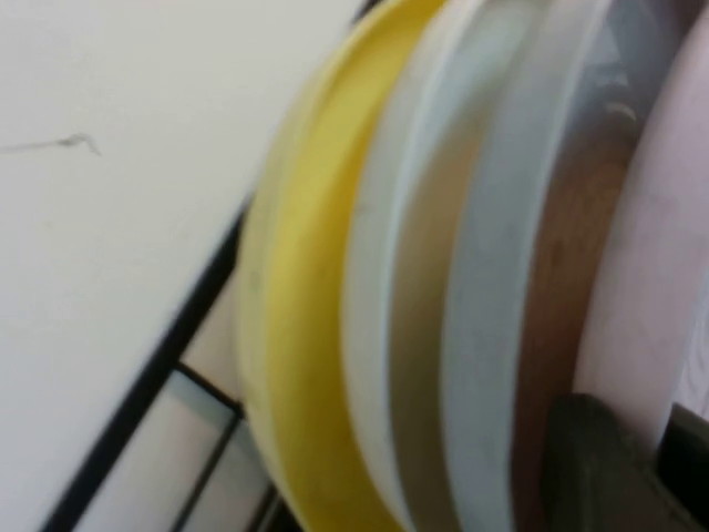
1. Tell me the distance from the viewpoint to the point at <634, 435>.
10.0 cm
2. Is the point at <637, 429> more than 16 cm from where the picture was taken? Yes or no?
no
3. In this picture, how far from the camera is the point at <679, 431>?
9.8 cm
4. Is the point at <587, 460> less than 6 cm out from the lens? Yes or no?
no
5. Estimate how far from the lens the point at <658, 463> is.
9.8 cm
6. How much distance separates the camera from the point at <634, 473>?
8.6 cm
